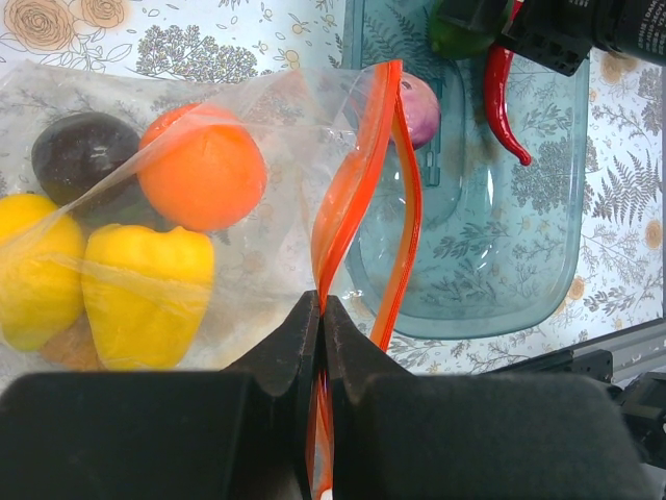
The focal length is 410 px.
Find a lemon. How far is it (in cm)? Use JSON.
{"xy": [36, 272], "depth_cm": 21.5}
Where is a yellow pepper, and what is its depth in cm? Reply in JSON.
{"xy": [146, 292], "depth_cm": 22.7}
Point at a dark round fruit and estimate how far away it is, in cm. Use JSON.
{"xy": [82, 151], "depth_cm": 24.5}
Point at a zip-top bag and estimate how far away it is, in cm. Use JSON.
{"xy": [281, 245], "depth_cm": 34.7}
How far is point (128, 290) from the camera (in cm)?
22.5
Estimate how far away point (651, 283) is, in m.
0.57
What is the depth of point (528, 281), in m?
0.47
